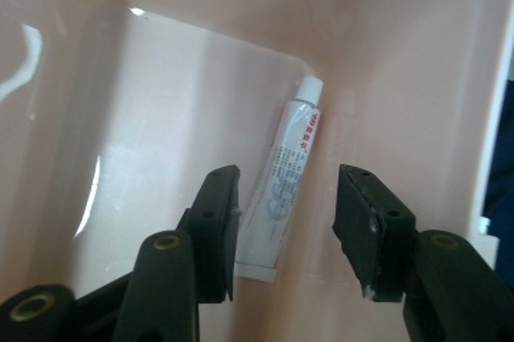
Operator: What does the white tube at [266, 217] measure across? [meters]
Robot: Around 0.023 meters.
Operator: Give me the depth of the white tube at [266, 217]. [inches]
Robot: Around 7.4 inches.
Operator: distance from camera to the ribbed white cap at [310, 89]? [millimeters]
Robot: Around 189 millimeters.
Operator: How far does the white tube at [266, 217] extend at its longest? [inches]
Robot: Around 5.1 inches.
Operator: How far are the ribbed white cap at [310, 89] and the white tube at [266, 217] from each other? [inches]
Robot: Around 3.2 inches.
